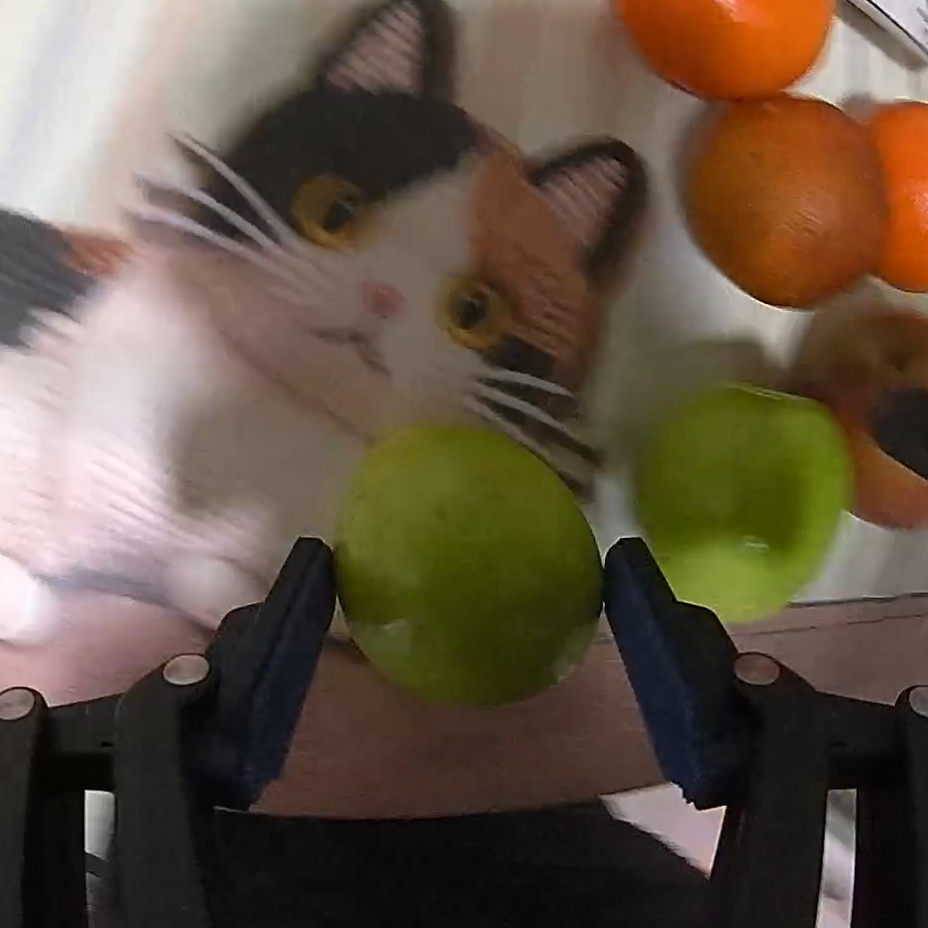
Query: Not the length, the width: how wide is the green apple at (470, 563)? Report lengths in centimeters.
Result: Around 4.9 centimeters across.
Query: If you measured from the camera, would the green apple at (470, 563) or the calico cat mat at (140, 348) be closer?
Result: The nearer one is the green apple.
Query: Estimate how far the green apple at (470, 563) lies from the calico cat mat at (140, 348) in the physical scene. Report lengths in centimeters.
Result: Close to 8.9 centimeters.
